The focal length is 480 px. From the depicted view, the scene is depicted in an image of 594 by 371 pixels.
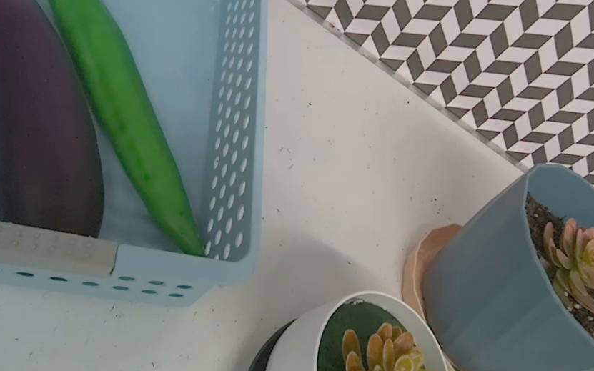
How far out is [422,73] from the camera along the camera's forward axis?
0.544 metres

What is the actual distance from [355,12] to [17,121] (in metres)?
0.353

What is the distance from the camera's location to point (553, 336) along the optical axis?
0.293 m

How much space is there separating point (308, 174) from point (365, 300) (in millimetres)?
151

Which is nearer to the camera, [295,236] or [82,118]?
[82,118]

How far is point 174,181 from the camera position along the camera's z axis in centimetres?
31.5

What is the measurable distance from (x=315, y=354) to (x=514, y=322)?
0.464 ft

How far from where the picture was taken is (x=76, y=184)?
0.277 metres

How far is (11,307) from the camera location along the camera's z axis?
10.74 inches

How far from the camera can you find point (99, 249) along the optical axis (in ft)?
0.711

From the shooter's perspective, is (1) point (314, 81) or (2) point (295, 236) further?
(1) point (314, 81)

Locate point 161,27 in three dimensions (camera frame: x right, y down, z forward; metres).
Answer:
(-0.113, -0.126, 0.411)

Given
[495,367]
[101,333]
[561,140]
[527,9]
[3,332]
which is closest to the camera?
[3,332]

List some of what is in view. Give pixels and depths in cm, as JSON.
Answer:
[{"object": "blue pot", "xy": [482, 295], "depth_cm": 32.8}, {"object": "eggplant", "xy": [38, 110], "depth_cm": 28.4}, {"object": "blue basket", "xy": [229, 118], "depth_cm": 34.7}, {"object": "green pepper", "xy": [111, 87], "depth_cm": 32.7}]

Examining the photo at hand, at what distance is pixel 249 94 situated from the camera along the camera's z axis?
323mm

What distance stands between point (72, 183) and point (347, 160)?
0.829 feet

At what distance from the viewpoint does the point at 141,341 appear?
29.5 centimetres

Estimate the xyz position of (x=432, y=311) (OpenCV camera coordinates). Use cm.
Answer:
(10.9, 9.2, 37.9)
